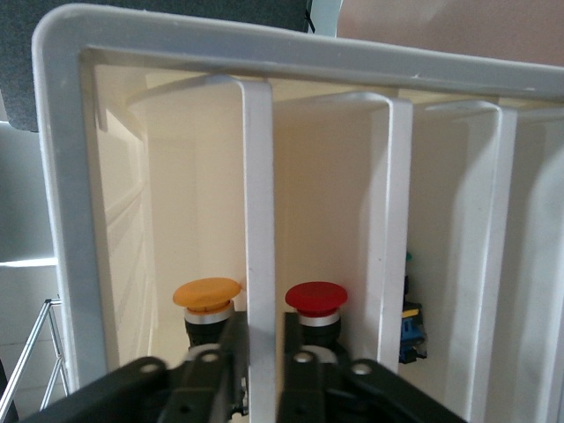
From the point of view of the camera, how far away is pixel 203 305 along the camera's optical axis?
18.4cm

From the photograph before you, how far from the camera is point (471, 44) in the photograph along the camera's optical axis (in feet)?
0.985

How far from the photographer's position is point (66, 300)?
0.114 m

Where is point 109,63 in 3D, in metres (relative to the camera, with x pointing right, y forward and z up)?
(-0.058, 0.113, 0.051)

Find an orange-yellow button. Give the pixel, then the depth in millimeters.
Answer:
(206,293), 191 millimeters

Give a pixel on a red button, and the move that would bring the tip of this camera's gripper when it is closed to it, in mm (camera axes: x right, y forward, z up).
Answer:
(315, 298), offset (30, 47, 11)

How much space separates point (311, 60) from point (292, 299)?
0.141 m

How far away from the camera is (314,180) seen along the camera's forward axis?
233 mm

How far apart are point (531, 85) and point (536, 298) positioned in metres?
0.141

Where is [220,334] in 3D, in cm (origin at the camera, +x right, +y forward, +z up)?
(-3.5, 18.8, -6.6)

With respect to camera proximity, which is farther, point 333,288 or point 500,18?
point 500,18

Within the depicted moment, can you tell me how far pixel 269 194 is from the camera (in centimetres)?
13.2

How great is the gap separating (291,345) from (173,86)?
114 millimetres

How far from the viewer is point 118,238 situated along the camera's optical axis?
7.52 inches

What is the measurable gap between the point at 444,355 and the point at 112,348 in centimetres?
19.8

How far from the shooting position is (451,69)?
0.490 feet

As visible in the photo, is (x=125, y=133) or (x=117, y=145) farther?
(x=125, y=133)

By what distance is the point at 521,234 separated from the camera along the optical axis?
235 millimetres

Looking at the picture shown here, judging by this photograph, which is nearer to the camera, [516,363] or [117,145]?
[117,145]
